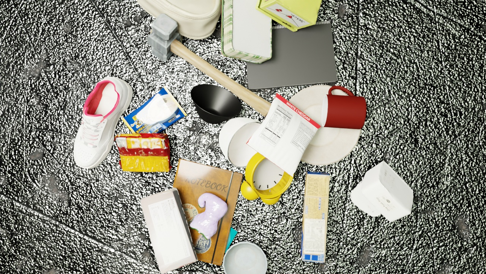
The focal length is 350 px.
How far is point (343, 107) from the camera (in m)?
0.75
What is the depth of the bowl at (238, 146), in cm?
80.6
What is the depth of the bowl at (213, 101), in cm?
81.9
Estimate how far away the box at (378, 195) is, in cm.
81.3
